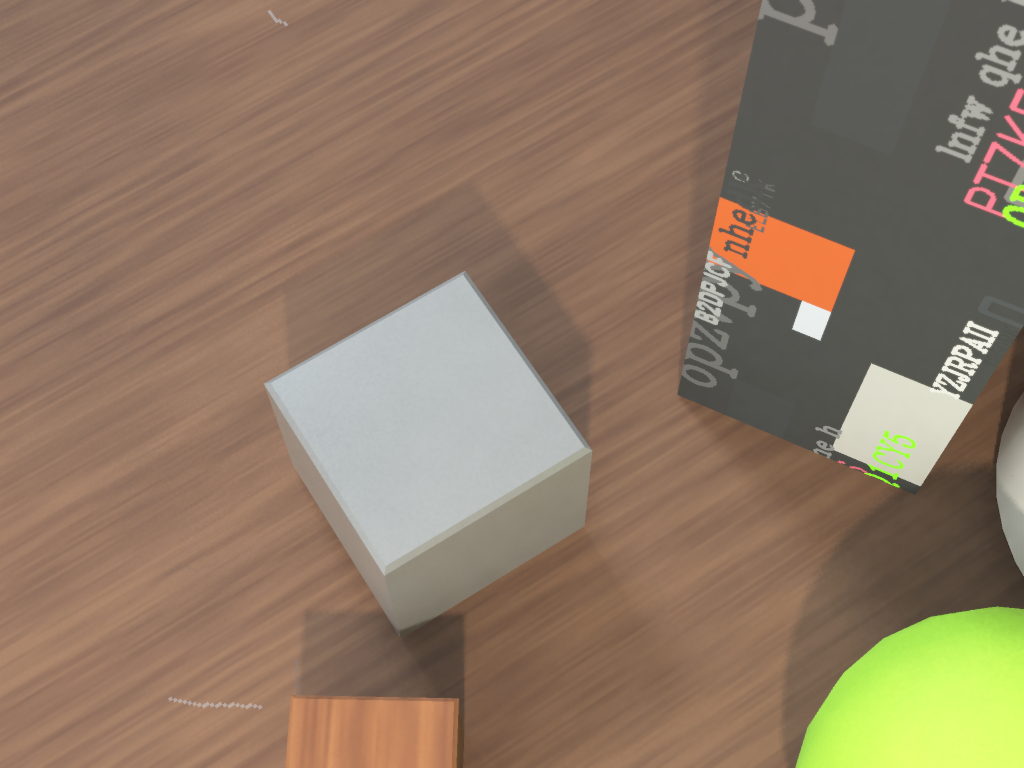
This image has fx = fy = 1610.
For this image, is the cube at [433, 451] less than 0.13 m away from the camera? No.
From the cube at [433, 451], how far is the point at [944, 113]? 0.119 m.
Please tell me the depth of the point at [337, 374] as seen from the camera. 0.317 m.
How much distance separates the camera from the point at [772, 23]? 0.238 m.
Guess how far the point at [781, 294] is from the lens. 0.305 m.
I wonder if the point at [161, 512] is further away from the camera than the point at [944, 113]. Yes.
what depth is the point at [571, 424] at 0.313 m.
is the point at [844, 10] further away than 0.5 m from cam No.
